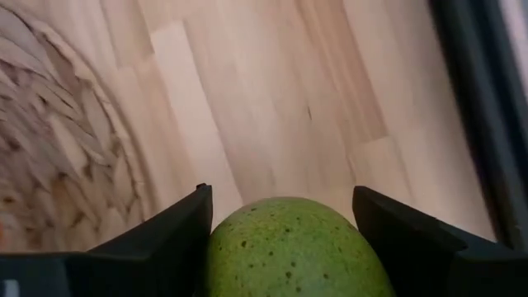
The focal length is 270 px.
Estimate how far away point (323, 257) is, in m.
0.071
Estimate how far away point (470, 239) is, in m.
0.063
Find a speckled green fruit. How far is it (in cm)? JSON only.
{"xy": [289, 250], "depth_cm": 7.2}
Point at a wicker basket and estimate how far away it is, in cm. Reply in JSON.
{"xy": [76, 198], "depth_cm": 16.9}
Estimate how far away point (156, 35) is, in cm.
16.4
